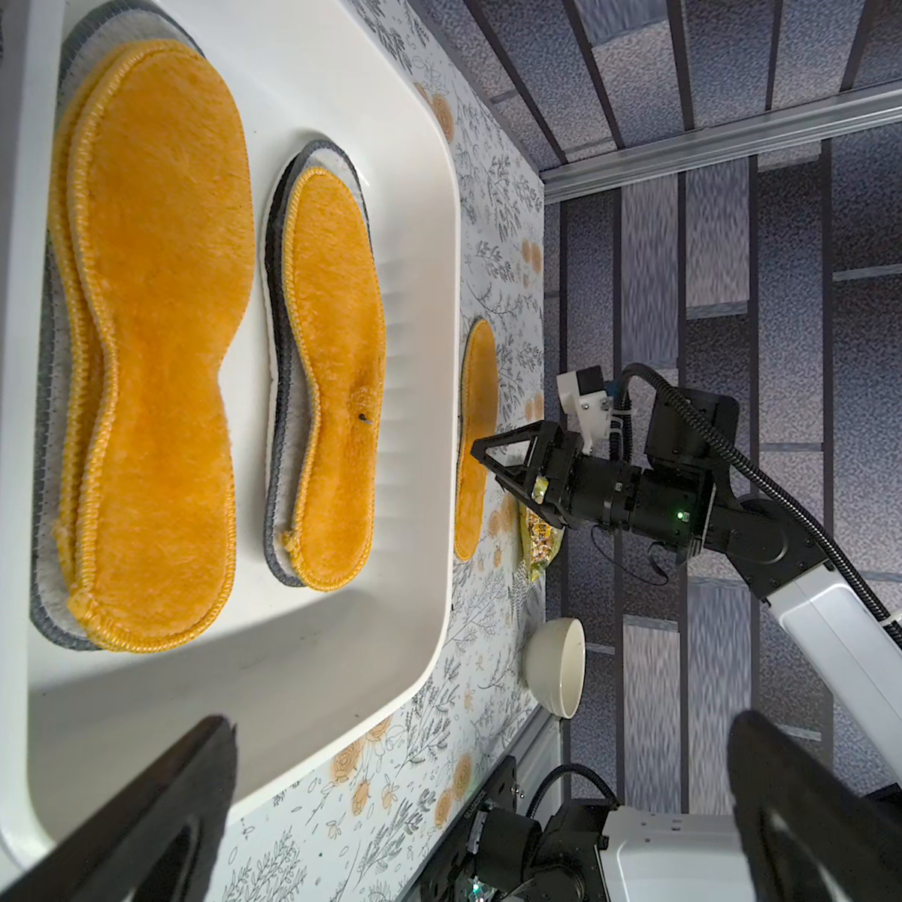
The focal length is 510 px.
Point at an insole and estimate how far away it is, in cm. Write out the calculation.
Location: (159, 192)
Edges: (160, 41), (162, 649)
Size in pixels = √((162 - 160)² + (649 - 41)²) = 608 px
Real size ≈ 23.2 cm
Depth = focal length · real size / size in pixels = 510 · 23.2 / 608 = 19.5 cm
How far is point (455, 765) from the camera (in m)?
0.506
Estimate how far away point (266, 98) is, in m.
0.286
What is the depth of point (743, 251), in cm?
70.2
